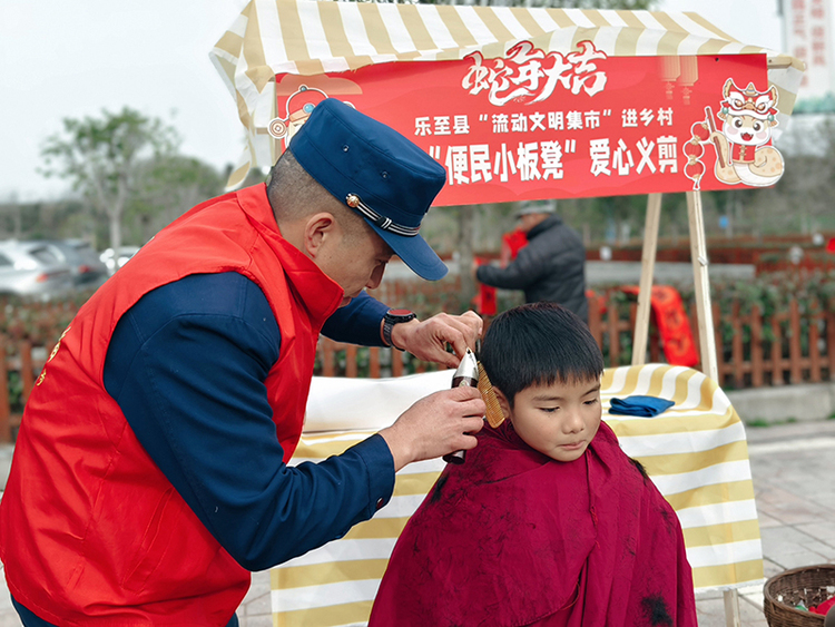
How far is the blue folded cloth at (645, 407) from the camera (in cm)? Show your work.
Edge pixels: (609, 400), (674, 405)
True size ≈ 23.6 cm
Apparent size = √((674 - 609)² + (405 - 400)²) = 65 px
Focal length ≈ 720 px
Depth = focal length · true size / apparent size = 720 · 23.6 / 65 = 261.4 cm
